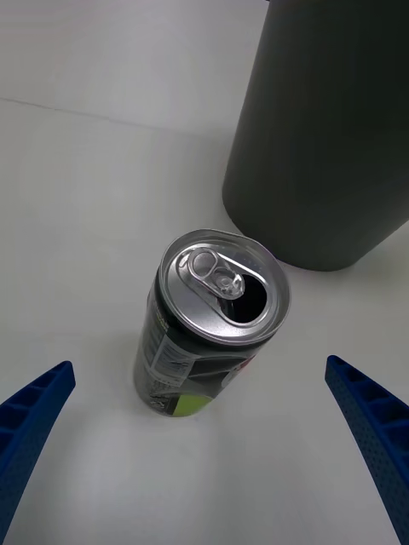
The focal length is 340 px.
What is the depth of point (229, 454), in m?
0.19
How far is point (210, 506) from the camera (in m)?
0.17
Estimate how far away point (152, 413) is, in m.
0.19
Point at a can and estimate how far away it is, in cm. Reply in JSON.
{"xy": [206, 307], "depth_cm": 12.1}
